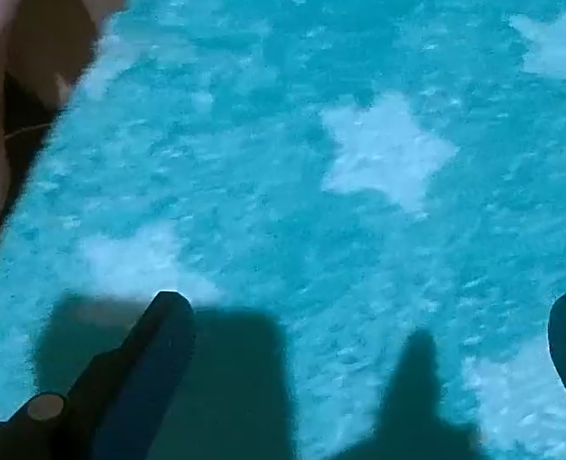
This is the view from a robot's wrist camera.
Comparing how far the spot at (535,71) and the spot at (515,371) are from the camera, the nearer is the spot at (515,371).
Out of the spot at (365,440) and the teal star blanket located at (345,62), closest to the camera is the spot at (365,440).
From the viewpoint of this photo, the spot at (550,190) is 20cm away.
